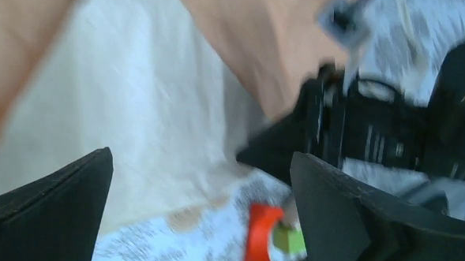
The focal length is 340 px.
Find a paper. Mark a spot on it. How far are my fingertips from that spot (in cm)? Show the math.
Where the fingertips would meet: at (201, 160), depth ≈ 14.9 cm
Paper: at (136, 91), depth ≈ 30.8 cm
Ahead = object depth - fingertip depth = 30.8 - 14.9 = 15.9 cm
Right of the fingertips ≈ -6.1 cm
Down from the fingertips ≈ -4.3 cm
Distance = √(ahead² + right² + down²) = √(15.9² + (-6.1)² + (-4.3)²) = 17.6 cm
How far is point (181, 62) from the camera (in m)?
0.332
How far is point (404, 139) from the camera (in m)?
0.253
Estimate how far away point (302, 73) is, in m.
0.416
